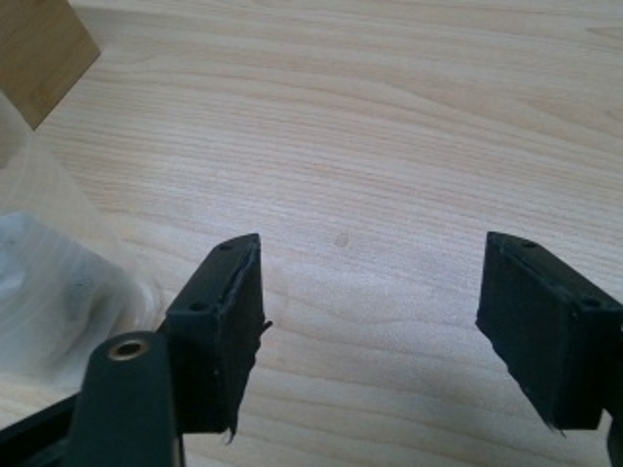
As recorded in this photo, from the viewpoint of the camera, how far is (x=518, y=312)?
8.0 centimetres

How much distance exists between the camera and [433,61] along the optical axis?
200mm

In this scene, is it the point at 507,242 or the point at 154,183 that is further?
the point at 154,183

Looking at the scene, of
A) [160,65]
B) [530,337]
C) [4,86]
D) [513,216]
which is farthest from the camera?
[160,65]

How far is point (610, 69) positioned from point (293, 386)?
19.1 cm

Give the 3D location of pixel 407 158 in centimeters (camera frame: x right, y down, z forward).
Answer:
(4.0, -3.1, 17.2)

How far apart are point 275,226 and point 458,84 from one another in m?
0.107

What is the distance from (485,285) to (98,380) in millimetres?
77

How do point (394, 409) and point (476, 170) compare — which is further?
point (476, 170)

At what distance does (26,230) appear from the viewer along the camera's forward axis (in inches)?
4.39

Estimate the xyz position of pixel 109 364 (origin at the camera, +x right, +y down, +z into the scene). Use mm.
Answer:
(-29, 19, 62)

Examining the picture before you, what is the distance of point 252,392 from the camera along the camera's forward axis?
0.134m

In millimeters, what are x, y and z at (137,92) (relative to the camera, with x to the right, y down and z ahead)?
(-88, -72, 220)

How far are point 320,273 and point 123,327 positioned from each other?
7.0 cm

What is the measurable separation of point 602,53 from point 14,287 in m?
0.241

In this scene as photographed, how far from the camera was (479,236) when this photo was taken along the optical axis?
0.489 ft

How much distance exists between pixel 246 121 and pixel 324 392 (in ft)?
0.411

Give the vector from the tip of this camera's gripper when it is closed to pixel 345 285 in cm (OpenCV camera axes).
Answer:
(-0.3, 1.2, 3.6)

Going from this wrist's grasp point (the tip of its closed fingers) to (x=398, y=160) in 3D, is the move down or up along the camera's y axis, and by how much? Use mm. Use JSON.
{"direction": "up", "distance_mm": 37}

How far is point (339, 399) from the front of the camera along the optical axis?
0.422ft

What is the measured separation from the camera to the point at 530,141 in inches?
6.59

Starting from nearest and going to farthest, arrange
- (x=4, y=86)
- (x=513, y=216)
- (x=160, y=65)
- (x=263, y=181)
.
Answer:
1. (x=513, y=216)
2. (x=263, y=181)
3. (x=4, y=86)
4. (x=160, y=65)

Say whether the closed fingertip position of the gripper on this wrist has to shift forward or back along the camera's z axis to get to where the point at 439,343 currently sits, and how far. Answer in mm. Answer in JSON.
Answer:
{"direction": "forward", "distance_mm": 21}

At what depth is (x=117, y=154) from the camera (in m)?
0.198

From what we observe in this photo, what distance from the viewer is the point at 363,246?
0.154 meters

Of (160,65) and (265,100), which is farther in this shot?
(160,65)

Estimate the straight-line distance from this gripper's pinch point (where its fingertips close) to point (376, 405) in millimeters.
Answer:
48
